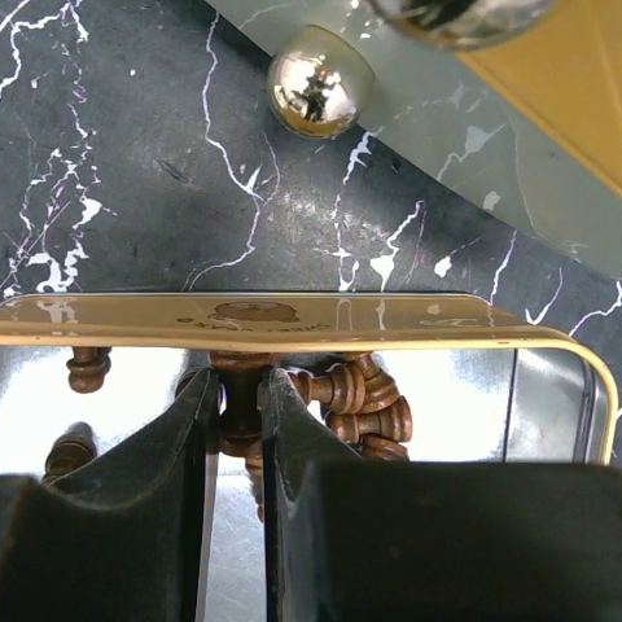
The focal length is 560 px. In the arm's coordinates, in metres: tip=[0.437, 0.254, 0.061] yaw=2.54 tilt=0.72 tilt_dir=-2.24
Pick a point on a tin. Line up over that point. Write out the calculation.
Tin: at (239, 324)
Going straight down, the gripper lands at: (237, 350)
Error right in the image ≈ -0.001 m
Error up in the image ≈ 0.017 m
Image right, in the arm's axes = (cos(yaw), sin(yaw)) = (cos(2.54), sin(2.54)) = (-0.824, 0.566)
Image up, in the arm's axes = (-sin(yaw), cos(yaw)) = (-0.566, -0.824)
Move = error right × image right + error up × image up = -0.001 × (-0.824, 0.566) + 0.017 × (-0.566, -0.824) = (-0.009, -0.015) m
New position = tip + move = (0.437, 0.254) + (-0.009, -0.015) = (0.428, 0.239) m
Length of the move = √((-0.009)² + (-0.015)²) = 0.017 m
Lined up already (within 0.02 m)? 0.017 < 0.02, so yes
